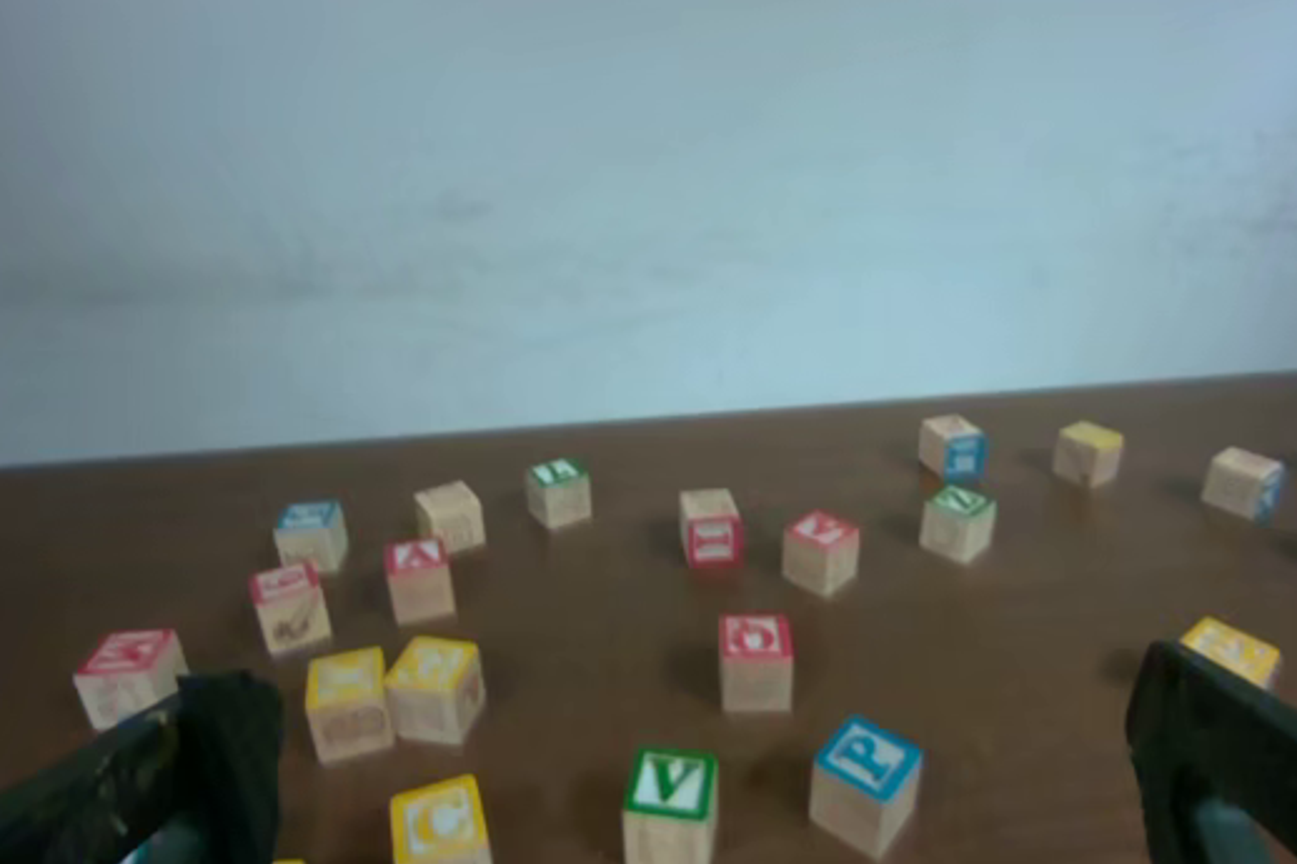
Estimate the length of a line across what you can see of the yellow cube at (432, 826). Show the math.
Actual size: about 3.1 cm
Endpoints: (391, 831), (483, 820)
Size in the image = sqrt((483 - 391)^2 + (831 - 820)^2) = 93 px
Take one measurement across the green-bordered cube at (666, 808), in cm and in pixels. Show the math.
Actual size: about 3.2 cm
Endpoints: (624, 808), (717, 808)
Size in the image = 717 - 624 = 93 px
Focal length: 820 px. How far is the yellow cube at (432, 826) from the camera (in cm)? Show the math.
Depth = focal length * actual size / size in the image = 820 * 3.1 / 93 = 27.3 cm
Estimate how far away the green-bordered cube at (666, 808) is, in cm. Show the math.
Depth = focal length * actual size / size in the image = 820 * 3.2 / 93 = 28.2 cm
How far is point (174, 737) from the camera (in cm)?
8.1
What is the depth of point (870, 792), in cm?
28.7
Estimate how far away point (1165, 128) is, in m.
0.619
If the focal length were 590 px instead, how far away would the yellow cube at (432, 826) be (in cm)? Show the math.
Depth = focal length * actual size / size in the image = 590 * 3.1 / 93 = 19.7 cm
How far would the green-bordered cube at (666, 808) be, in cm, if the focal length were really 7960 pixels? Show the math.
Depth = focal length * actual size / size in the image = 7960 * 3.2 / 93 = 273.9 cm
